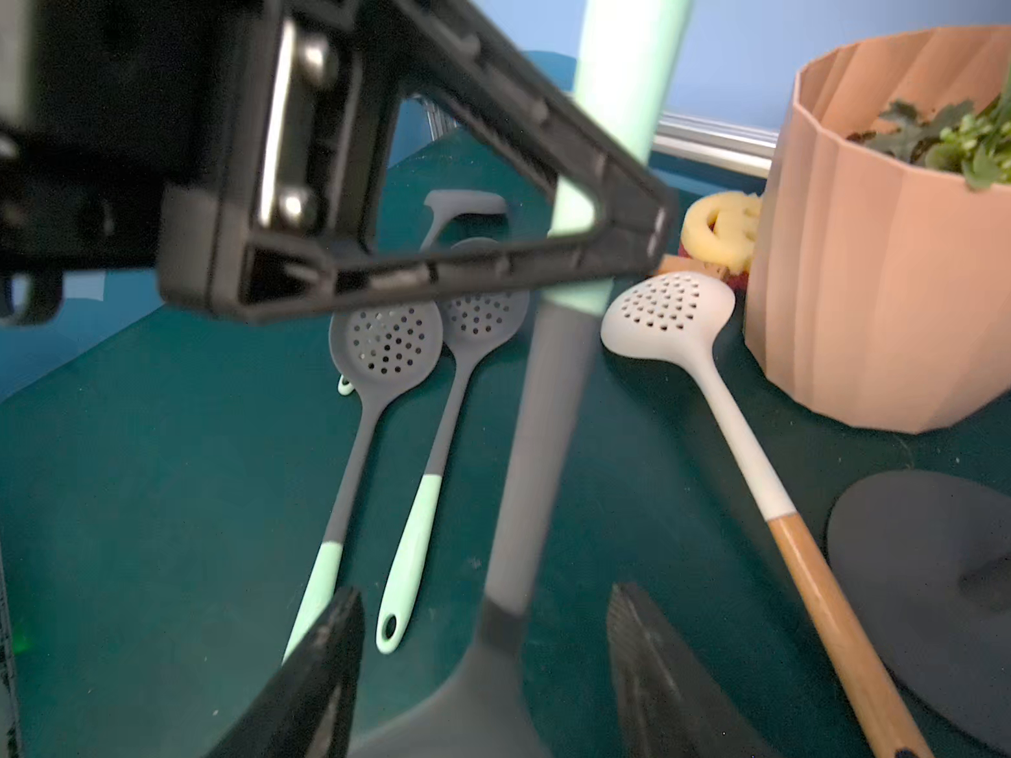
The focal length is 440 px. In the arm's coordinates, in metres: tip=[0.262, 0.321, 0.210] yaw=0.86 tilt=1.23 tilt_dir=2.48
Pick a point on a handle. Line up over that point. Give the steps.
Handle: at (413, 546)
Spot straight below the gripper: (522, 734)
Offset right in the image ≈ -0.067 m
Offset up in the image ≈ 0.092 m
Image right, in the arm's axes = (cos(yaw), sin(yaw)) = (cos(0.86), sin(0.86)) = (0.652, 0.758)
Image up, in the arm's axes = (-sin(yaw), cos(yaw)) = (-0.758, 0.652)
Move = offset right × image right + offset up × image up = -0.067 × (0.652, 0.758) + 0.092 × (-0.758, 0.652) = (-0.113, 0.009) m
New position = tip + move = (0.262, 0.321) + (-0.113, 0.009) = (0.149, 0.330) m
Distance to move = √((-0.113)² + 0.009²) = 0.113 m
Lined up before moving (within 0.02 m)? 0.113 ≥ 0.02, so no
